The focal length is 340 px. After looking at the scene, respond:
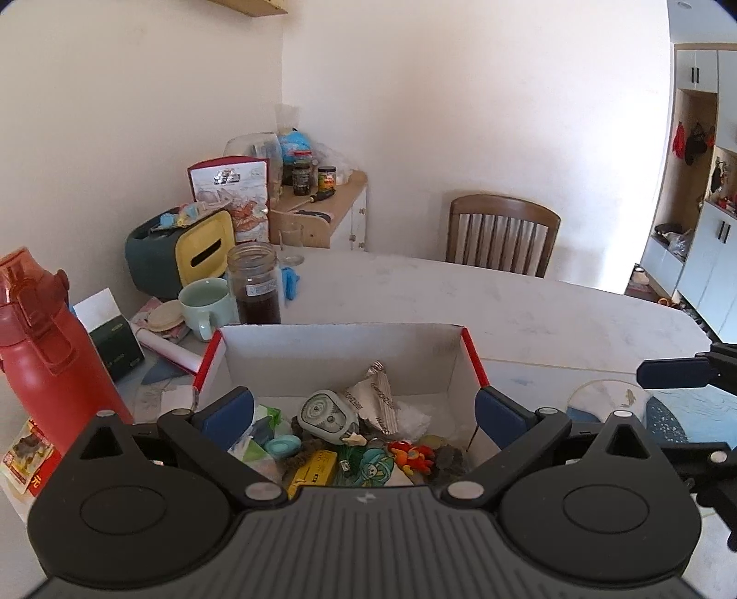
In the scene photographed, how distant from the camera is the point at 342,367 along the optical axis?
39.3cm

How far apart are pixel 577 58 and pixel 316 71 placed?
1.010 metres

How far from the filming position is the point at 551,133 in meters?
1.051

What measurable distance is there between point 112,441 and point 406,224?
4.445 feet

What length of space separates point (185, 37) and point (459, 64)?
91.3 centimetres

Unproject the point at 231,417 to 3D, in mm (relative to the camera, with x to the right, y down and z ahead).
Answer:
(-49, 40, 115)

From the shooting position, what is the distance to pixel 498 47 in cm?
91.5

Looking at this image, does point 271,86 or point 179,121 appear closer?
point 179,121

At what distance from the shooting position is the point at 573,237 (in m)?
1.251

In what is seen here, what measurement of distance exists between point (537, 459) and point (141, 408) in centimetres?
46.4

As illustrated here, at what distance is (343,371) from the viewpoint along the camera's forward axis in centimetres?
39.6

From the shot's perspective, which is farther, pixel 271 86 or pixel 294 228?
pixel 271 86

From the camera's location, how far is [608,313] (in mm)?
595

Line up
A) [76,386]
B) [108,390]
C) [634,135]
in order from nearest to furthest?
[76,386]
[108,390]
[634,135]

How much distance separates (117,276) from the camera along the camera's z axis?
54.0cm

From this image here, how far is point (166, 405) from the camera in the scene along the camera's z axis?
378 mm

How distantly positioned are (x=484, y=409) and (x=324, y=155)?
1.217m

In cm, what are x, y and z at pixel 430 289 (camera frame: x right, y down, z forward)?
(12.4, -3.3, 64.3)

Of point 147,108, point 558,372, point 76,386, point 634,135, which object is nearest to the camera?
point 76,386

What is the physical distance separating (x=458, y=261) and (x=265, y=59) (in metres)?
1.057

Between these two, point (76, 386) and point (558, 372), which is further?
point (558, 372)

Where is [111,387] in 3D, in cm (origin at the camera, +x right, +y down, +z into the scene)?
(-25.3, 8.0, 26.8)

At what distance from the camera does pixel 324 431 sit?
0.318 m
